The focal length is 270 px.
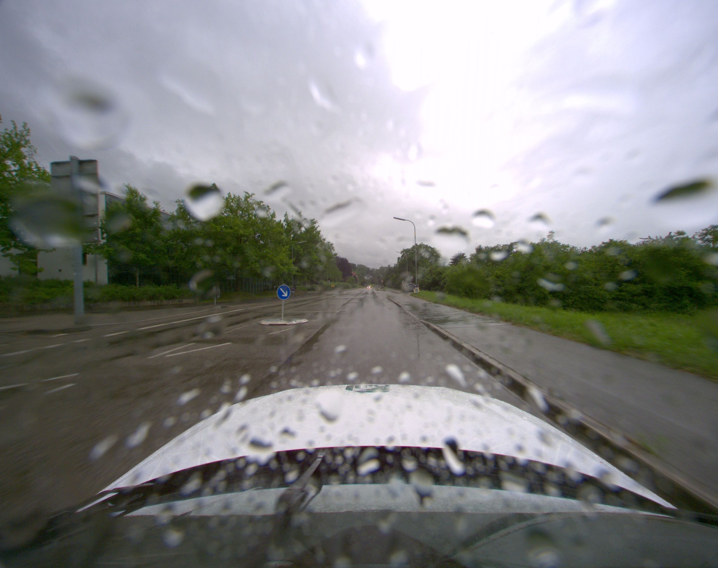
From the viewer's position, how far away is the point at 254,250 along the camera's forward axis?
1118 inches

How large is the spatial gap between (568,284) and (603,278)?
375 centimetres

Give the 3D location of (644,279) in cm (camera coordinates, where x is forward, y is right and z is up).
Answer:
(2635, 2748, 27)

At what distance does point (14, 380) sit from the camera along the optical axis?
4444mm

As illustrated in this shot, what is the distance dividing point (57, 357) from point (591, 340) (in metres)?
11.3

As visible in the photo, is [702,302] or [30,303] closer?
[30,303]

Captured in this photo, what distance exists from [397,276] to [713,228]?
5545cm

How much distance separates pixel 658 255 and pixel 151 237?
4435 cm

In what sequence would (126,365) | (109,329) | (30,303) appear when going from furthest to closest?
(30,303)
(109,329)
(126,365)

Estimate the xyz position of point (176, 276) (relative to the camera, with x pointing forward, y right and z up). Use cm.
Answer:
(3206, -2239, 65)

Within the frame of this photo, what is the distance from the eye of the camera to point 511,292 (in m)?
25.6

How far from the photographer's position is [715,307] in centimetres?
2421

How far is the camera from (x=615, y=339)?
5.08 m

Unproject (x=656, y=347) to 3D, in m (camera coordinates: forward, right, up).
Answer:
(4.51, 4.92, -1.07)

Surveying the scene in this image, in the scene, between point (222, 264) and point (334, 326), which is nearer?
point (334, 326)

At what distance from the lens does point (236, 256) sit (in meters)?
31.8

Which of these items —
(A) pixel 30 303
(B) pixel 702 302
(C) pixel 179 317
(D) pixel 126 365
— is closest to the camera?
(D) pixel 126 365

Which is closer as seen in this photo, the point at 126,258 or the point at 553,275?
the point at 126,258

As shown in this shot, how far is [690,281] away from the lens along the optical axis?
2350cm

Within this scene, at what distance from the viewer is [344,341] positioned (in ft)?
23.3

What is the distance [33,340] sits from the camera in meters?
8.56

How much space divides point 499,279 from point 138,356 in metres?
28.4

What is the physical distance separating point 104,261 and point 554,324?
32837 millimetres
